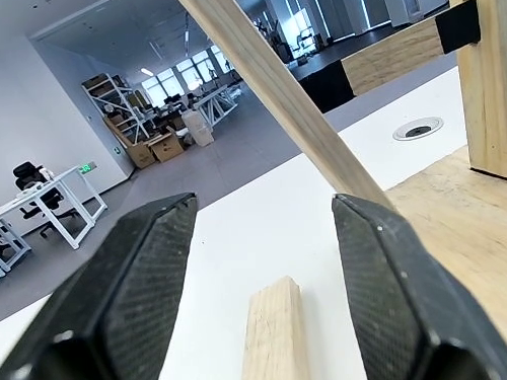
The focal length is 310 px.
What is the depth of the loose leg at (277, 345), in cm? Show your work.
True size ≈ 3.8 cm
Opposite edges: (244, 345), (306, 345)
Apparent size = 306 - 244 = 62 px
Distance from the camera = focal length · true size / apparent size = 310 · 3.8 / 62 = 19.0 cm
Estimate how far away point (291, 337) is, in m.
0.179
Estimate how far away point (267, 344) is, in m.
0.182
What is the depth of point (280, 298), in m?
0.211
